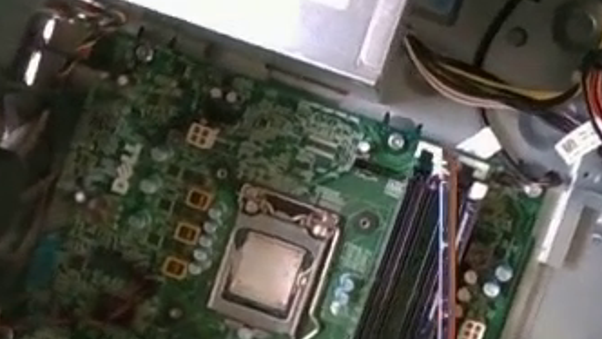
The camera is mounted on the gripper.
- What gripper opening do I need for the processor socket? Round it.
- 5cm.
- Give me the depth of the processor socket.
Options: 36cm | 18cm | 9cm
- 36cm
